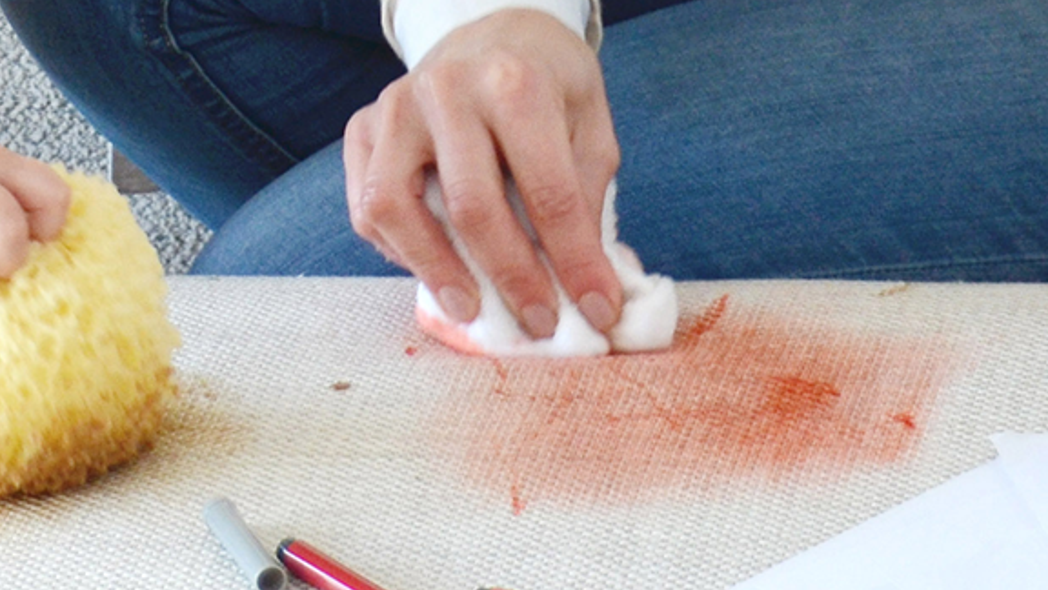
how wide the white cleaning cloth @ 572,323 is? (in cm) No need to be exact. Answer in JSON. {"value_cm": 9}
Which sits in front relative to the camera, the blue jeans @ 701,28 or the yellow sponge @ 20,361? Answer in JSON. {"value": "yellow sponge"}
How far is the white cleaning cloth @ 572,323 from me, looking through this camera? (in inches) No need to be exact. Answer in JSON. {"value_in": 38}
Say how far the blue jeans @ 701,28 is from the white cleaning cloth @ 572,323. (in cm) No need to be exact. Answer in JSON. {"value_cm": 22}
